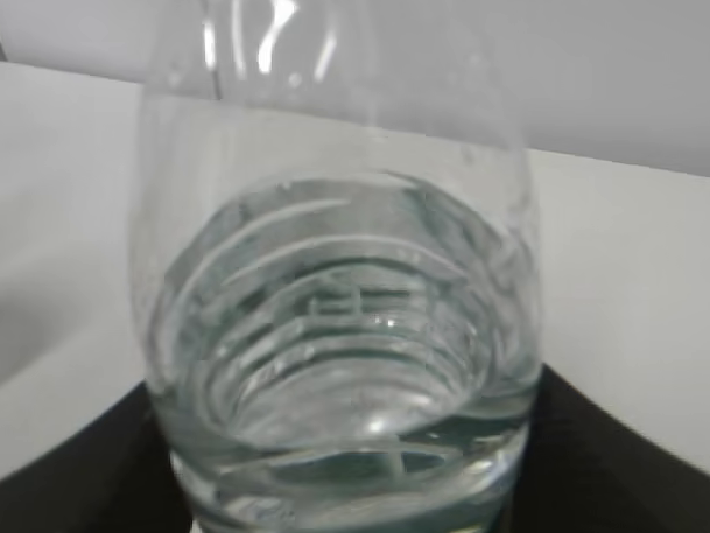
<question>Estimate how far the point at 27,273 lies from the point at 74,360 in the physical scene. (Unit: centimeters) Roughly is fine. Number only.</question>
<answer>8</answer>
<question>Could you estimate how far the point at 75,53 is from the camera? (Unit: centimeters) Roughly is fine. Number only.</question>
<answer>55</answer>
<question>Looking at this photo, what's the depth of the point at 74,360? (Unit: centimeters) Roughly is fine. Number only.</question>
<answer>23</answer>
<question>Estimate the real-world distance between the point at 548,118 and the point at 7,204. (Unit: centimeters) Roughly is fine. Number only.</question>
<answer>33</answer>
<question>Which one's further back, the point at 674,472 or the point at 548,118?</question>
<answer>point at 548,118</answer>
<question>Tell me how far it is between the point at 75,53 and the point at 674,472. (Unit: centimeters) Roughly is fine. Number only.</question>
<answer>62</answer>
<question>Estimate the depth separation of the point at 7,204 relative to the point at 27,273. (Unit: centimeters) Roughly is fine. Number only.</question>
<answer>6</answer>
<question>Range to the point at 76,475? (Unit: centimeters) Roughly is fine. Number only.</question>
<answer>7</answer>
